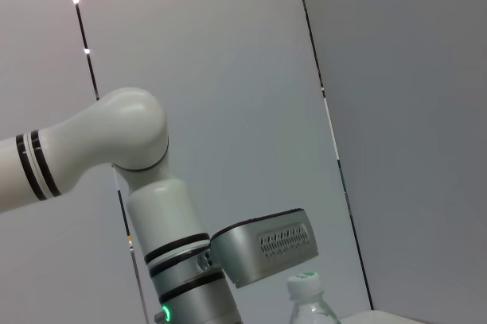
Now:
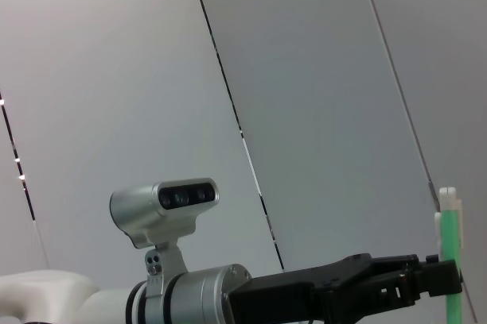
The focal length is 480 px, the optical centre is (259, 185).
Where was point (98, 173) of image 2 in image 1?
[177, 135]
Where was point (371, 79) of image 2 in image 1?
[482, 53]
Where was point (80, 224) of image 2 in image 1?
hidden
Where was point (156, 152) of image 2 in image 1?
[235, 117]
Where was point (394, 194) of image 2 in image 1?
out of view
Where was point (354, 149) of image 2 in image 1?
[452, 131]
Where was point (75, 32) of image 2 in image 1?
out of view
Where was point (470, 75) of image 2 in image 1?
out of view
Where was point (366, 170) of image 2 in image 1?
[464, 156]
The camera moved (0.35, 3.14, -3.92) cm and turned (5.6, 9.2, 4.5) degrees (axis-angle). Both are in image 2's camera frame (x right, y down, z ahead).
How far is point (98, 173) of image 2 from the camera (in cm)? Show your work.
In image 1: (177, 135)
Lens distortion: small
Without the rotation = (177, 135) rotated by (-5.6, -9.2, -4.5) degrees = (93, 191)
Disparity in y = 191 - 173 = 18 px
Pixels from centre = 191 - 185 = 6 px
Depth = (focal length * move down - pixels from centre * move ahead) / disparity = (480 * 3.14 - 6 * (-3.92)) / 18 = (1507.2 - (-23.52)) / 18 = 1530.72 / 18 = 85.0 cm
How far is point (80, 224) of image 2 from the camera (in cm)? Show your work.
In image 1: hidden, so can't triangulate
Depth: about 81.6 cm
